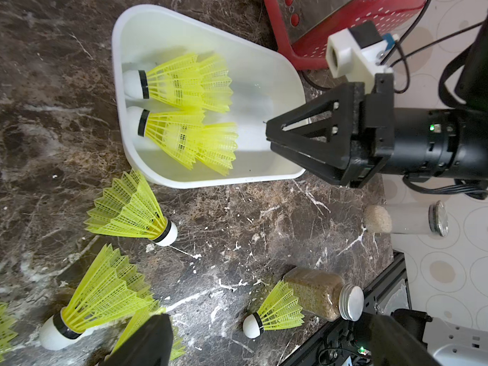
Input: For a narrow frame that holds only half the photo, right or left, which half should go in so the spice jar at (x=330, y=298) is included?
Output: right
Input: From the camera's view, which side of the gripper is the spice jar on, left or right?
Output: right
